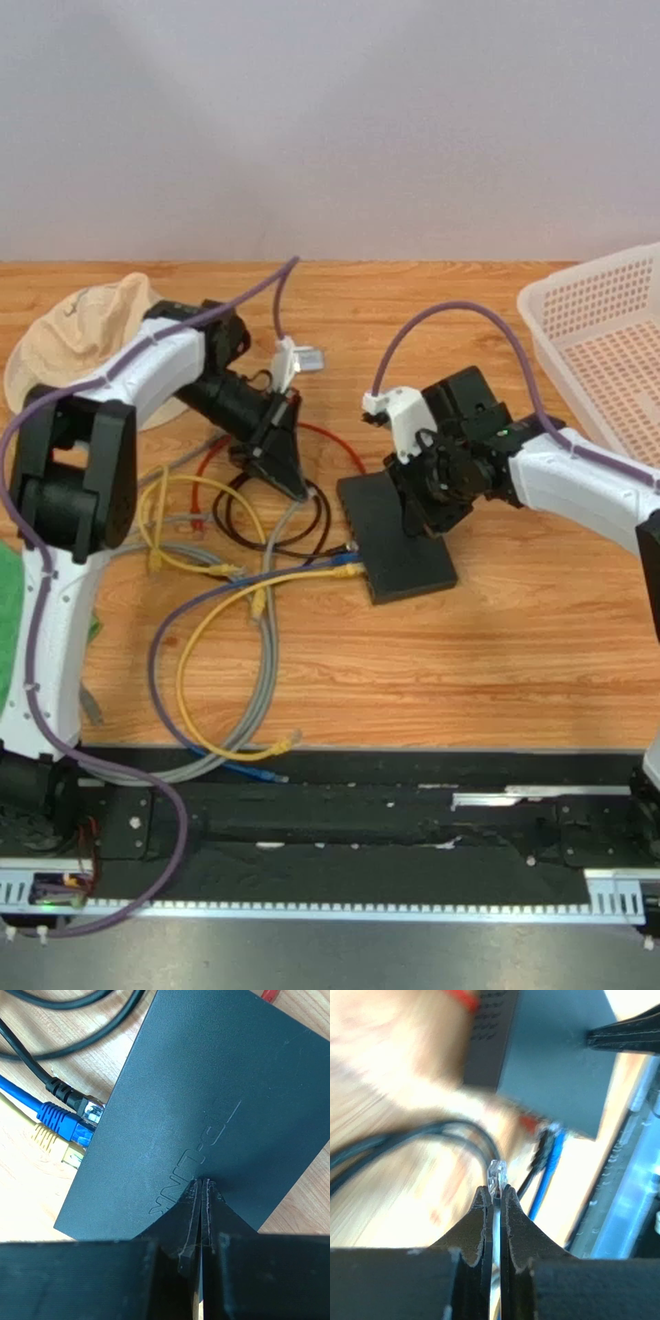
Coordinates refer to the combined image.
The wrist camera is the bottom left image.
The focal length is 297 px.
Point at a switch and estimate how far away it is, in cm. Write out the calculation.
Position in the image: (235, 1093)
Opposite edges: (112, 1092), (300, 1176)
Size in pixels = sqrt((300 - 112)^2 + (1176 - 1092)^2) = 206 px
Real size ≈ 9.6 cm
Distance from the camera = focal length * real size / size in pixels = 297 * 9.6 / 206 = 13.8 cm
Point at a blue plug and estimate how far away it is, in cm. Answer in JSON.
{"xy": [59, 1119], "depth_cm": 16.1}
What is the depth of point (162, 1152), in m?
0.143
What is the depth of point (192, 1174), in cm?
14.5
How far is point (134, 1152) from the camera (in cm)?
14.4
